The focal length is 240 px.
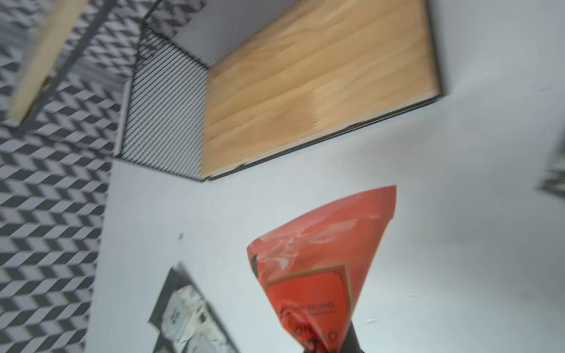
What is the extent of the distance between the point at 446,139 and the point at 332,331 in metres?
0.151

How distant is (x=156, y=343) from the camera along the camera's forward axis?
32.1 centimetres

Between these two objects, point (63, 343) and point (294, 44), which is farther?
point (63, 343)

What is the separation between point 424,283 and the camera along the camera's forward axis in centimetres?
14.3

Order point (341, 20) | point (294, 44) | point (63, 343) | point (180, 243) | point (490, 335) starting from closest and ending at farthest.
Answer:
point (490, 335) < point (341, 20) < point (294, 44) < point (180, 243) < point (63, 343)

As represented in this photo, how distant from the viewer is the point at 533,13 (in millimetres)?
142

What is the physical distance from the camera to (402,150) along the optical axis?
173 mm

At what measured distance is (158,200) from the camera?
38.3 centimetres

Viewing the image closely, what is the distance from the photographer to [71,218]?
57.9cm

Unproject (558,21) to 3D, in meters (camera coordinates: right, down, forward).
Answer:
(0.172, -0.091, 0.133)

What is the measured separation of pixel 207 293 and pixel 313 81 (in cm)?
24.8

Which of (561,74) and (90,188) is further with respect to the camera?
(90,188)

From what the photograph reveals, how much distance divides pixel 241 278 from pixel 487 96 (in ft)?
0.835

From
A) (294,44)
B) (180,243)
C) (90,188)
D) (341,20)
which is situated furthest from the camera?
(90,188)

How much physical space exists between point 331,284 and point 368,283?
112 millimetres

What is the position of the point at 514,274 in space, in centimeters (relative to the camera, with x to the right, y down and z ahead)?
(13.2, 5.2, 11.8)

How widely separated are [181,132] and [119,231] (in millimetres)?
234

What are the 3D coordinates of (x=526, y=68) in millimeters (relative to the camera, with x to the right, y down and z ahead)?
(156, -65, 137)

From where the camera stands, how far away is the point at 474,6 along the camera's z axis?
0.165m

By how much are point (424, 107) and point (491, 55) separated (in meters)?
0.050

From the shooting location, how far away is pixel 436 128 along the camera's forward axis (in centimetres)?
16.2

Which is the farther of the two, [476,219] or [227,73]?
[227,73]

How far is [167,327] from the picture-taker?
311 millimetres
